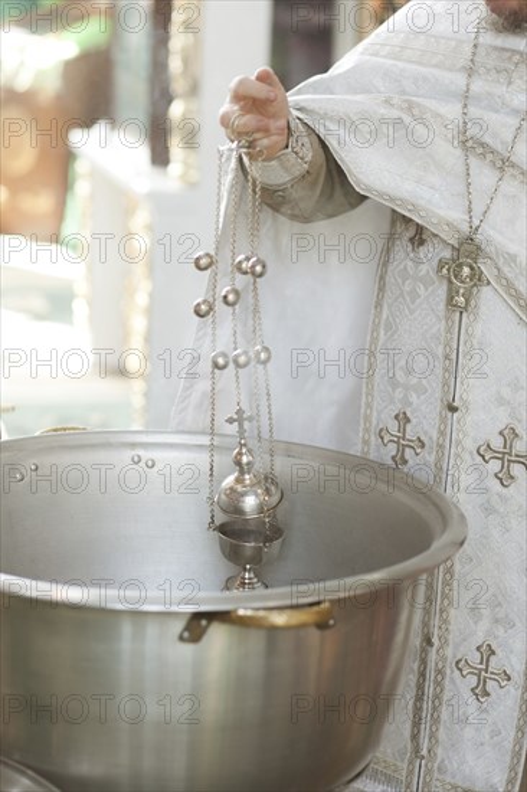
How long is the censer in reality? (in feet) approximately 1.6 ft
Please give distance of the bowl handle at <261, 619> from the metal chain at <213, 336>. (in feet) approximately 2.1 ft
What is the real-world size of the metal chain at <213, 336> at its longest? (in feet) approximately 1.5 ft
